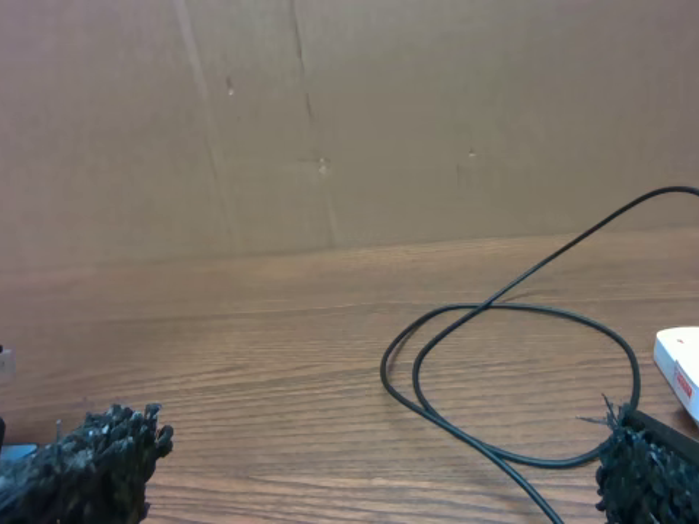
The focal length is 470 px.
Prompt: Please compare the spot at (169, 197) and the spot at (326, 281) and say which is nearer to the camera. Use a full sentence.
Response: Between the spot at (169, 197) and the spot at (326, 281), the one closer to the camera is the spot at (326, 281).

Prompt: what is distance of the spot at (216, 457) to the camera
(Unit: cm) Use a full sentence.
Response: The photo places the spot at (216, 457) at a depth of 34.8 centimetres.

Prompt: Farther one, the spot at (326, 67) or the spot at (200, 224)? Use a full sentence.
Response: Seen from the camera, of the spot at (326, 67) and the spot at (200, 224) the further one is the spot at (200, 224).

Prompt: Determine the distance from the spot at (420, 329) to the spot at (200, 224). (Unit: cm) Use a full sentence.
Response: The direct distance between the spot at (420, 329) and the spot at (200, 224) works out to 37.1 centimetres.

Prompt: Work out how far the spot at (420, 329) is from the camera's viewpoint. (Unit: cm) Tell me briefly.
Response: The spot at (420, 329) sits 43.9 centimetres from the camera.

